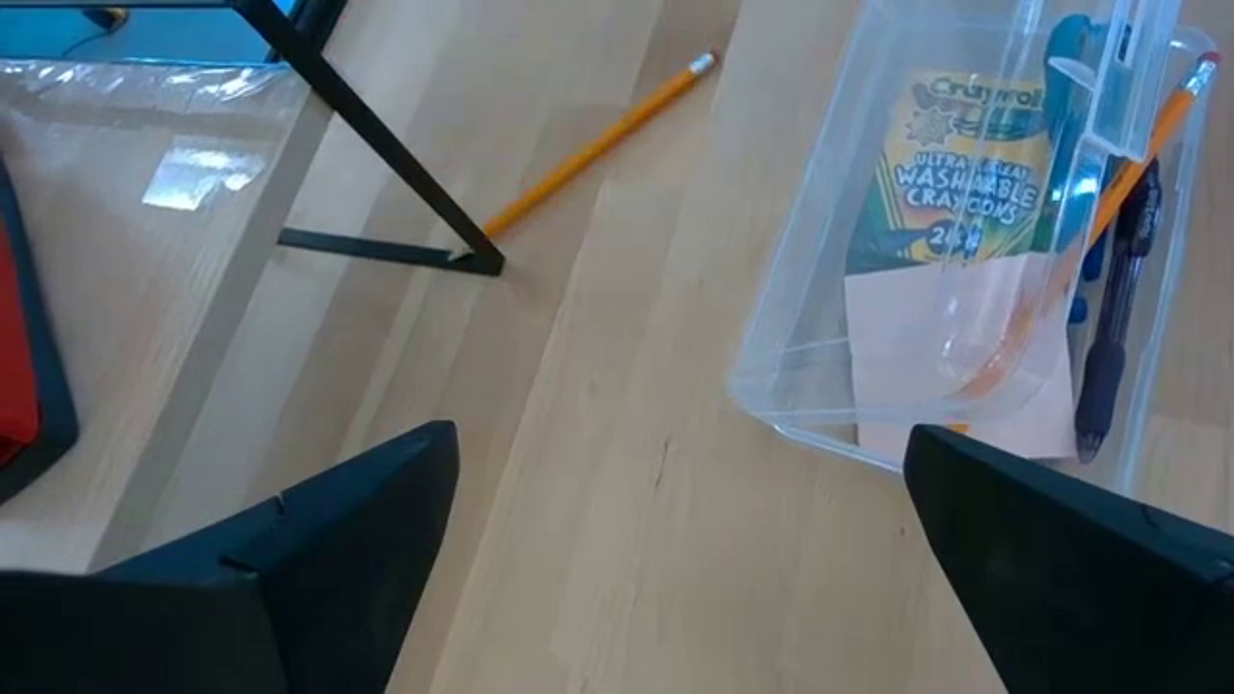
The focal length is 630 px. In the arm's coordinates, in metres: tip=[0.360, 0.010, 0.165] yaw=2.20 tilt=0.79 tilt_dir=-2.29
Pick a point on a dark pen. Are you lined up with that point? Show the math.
Dark pen: pixel (1111, 290)
Where the gripper would land if it went straight down: (735, 558)
Offset right in the image ≈ 0.157 m
Offset up in the image ≈ 0.096 m
Image right, in the arm's axes = (cos(yaw), sin(yaw)) = (cos(2.20), sin(2.20)) = (-0.589, 0.808)
Image up, in the arm's axes = (-sin(yaw), cos(yaw)) = (-0.808, -0.589)
Move = offset right × image right + offset up × image up = 0.157 × (-0.589, 0.808) + 0.096 × (-0.808, -0.589) = (-0.170, 0.070) m
Target = tip + move = (0.360, 0.010) + (-0.170, 0.070) = (0.190, 0.080) m
Distance to move = √((-0.170)² + 0.070²) = 0.184 m
Lined up (within 0.02 m)? 0.184 ≥ 0.02, so no
